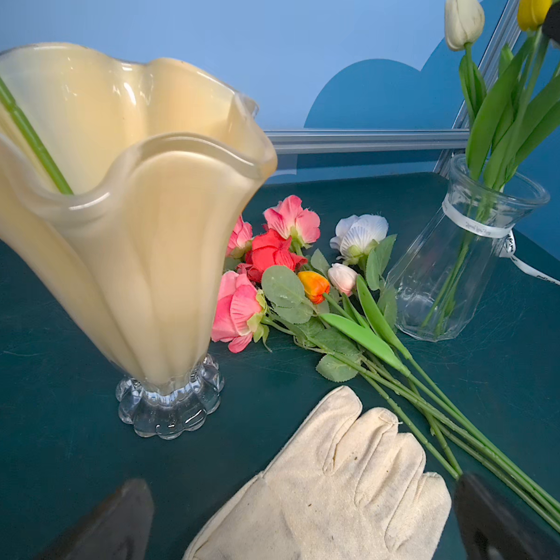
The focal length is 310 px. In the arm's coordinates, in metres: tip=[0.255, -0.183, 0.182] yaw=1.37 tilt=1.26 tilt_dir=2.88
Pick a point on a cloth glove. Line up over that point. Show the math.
Cloth glove: at (345, 496)
Going straight down, the gripper lands: below the image
Offset right in the image ≈ 0.063 m
Offset up in the image ≈ 0.040 m
Image right, in the arm's axes = (cos(yaw), sin(yaw)) = (cos(1.37), sin(1.37)) = (0.199, 0.980)
Image up, in the arm's axes = (-sin(yaw), cos(yaw)) = (-0.980, 0.199)
Move = offset right × image right + offset up × image up = 0.063 × (0.199, 0.980) + 0.040 × (-0.980, 0.199) = (-0.027, 0.070) m
Goal = tip + move = (0.255, -0.183) + (-0.027, 0.070) = (0.228, -0.113) m
Length of the move = √((-0.027)² + 0.070²) = 0.075 m
Already lined up (within 0.02 m)? 0.075 ≥ 0.02, so no
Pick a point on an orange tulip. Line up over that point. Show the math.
Orange tulip: at (317, 286)
Going straight down, the gripper lands: below the image
Offset right in the image ≈ 0.039 m
Offset up in the image ≈ 0.229 m
Image right, in the arm's axes = (cos(yaw), sin(yaw)) = (cos(1.37), sin(1.37)) = (0.199, 0.980)
Image up, in the arm's axes = (-sin(yaw), cos(yaw)) = (-0.980, 0.199)
Move = offset right × image right + offset up × image up = 0.039 × (0.199, 0.980) + 0.229 × (-0.980, 0.199) = (-0.217, 0.084) m
Goal = tip + move = (0.255, -0.183) + (-0.217, 0.084) = (0.038, -0.099) m
Length of the move = √((-0.217)² + 0.084²) = 0.233 m
Already lined up (within 0.02 m)? 0.233 ≥ 0.02, so no
